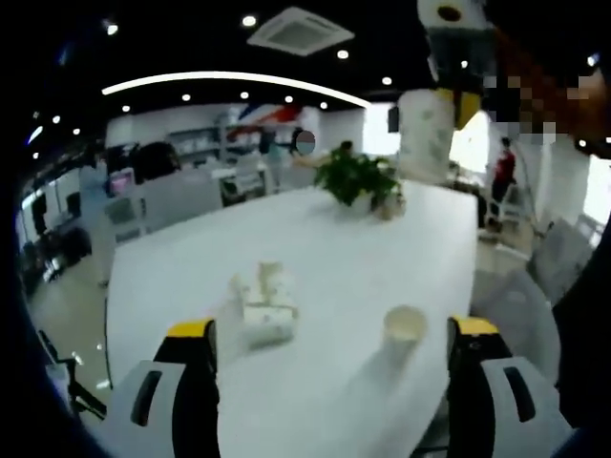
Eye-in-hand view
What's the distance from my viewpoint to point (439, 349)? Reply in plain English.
Point (439, 349) appears at a camera distance of 29.4 centimetres.

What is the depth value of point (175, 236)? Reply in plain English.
The distance between the lens and point (175, 236) is 72.4 centimetres.

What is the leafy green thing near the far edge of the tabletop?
A potted plant

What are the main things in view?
A table, cups, a plant, chairs, people and gripper parts

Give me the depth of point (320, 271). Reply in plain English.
The estimated depth of point (320, 271) from the camera is 53.9 centimetres.

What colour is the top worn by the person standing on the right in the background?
Red

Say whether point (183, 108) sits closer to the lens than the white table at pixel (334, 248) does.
No

